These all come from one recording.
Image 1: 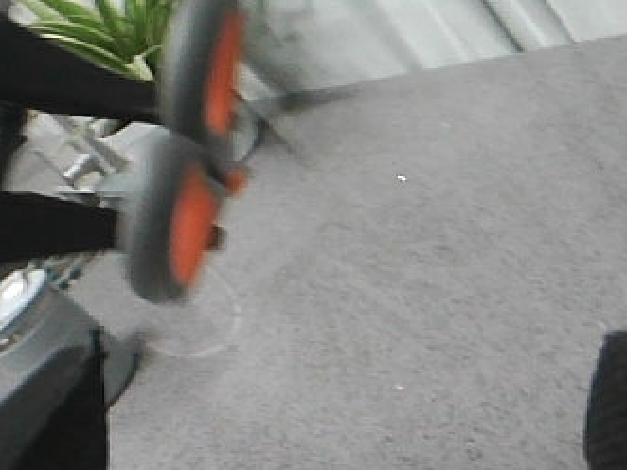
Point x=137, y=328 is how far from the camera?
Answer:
101.4 cm.
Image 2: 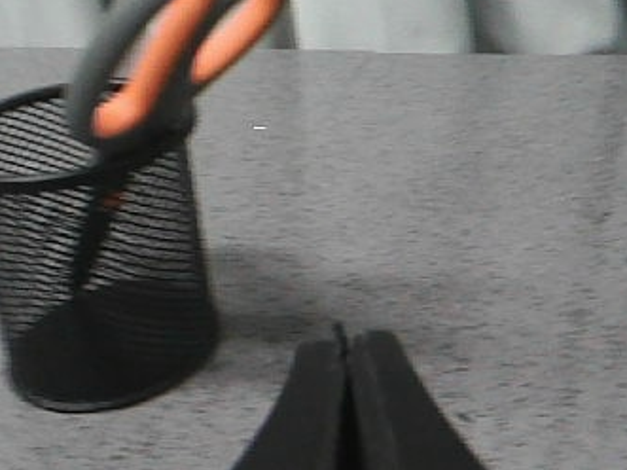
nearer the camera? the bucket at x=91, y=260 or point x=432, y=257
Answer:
The bucket at x=91, y=260.
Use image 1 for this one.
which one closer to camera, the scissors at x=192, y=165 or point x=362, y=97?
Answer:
The scissors at x=192, y=165.
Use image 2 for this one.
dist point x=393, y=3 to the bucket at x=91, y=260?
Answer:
38.0 cm.
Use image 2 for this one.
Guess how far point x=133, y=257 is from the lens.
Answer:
32.3 cm.
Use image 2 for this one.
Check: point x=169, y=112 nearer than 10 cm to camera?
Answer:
No.
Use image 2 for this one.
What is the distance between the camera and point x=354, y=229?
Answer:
44.1 cm.
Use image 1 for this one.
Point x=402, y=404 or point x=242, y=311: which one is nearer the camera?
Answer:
Point x=402, y=404.
